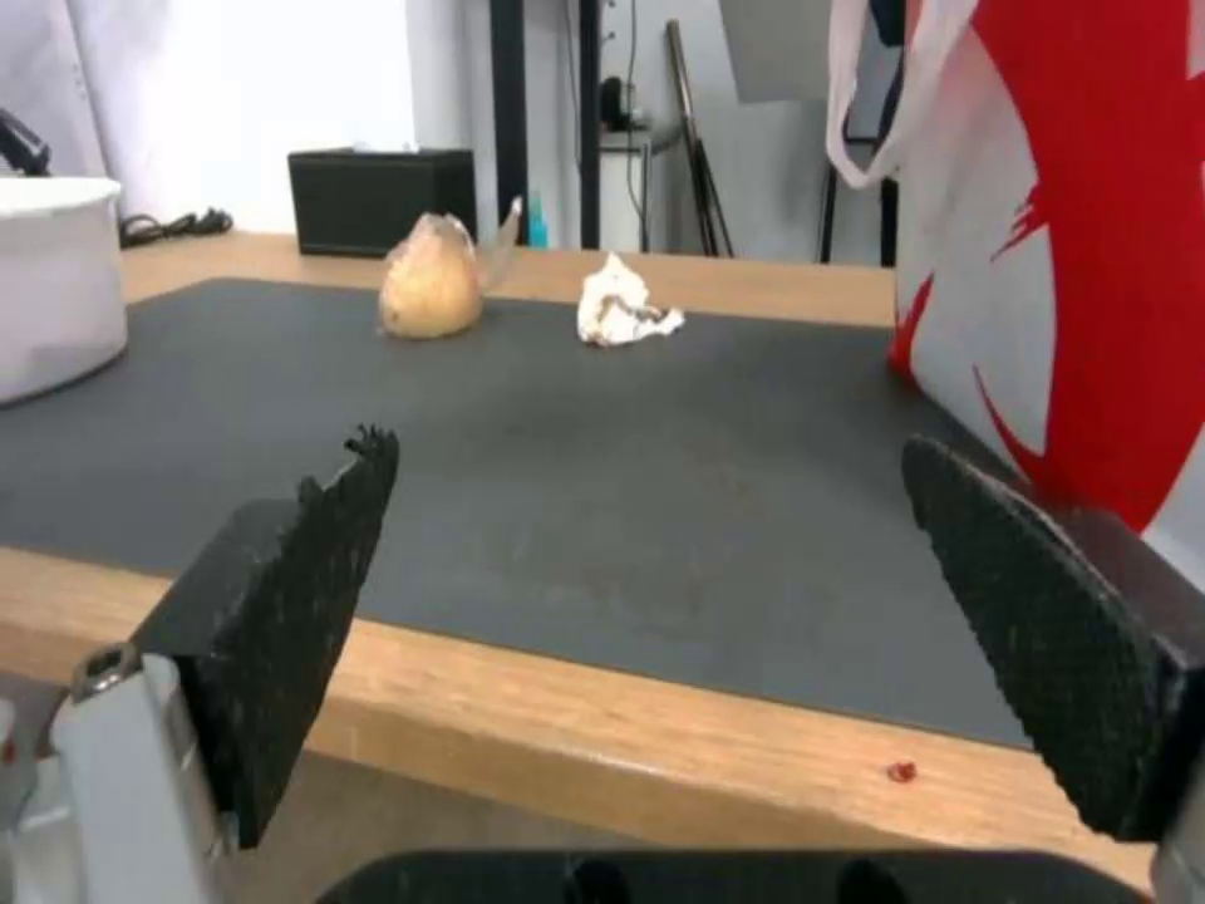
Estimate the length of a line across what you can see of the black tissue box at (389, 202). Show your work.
True size: about 22.5 cm
Edges: (294, 202), (475, 202)
Size in pixels = 475 - 294 = 181 px
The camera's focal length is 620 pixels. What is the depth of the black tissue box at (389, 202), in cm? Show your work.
Distance = focal length * true size / size in pixels = 620 * 22.5 / 181 = 77.1 cm
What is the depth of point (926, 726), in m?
0.21
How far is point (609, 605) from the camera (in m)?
0.26
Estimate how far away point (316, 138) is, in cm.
89.1
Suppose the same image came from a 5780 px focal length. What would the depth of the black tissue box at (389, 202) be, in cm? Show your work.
Distance = focal length * true size / size in pixels = 5780 * 22.5 / 181 = 718.5 cm
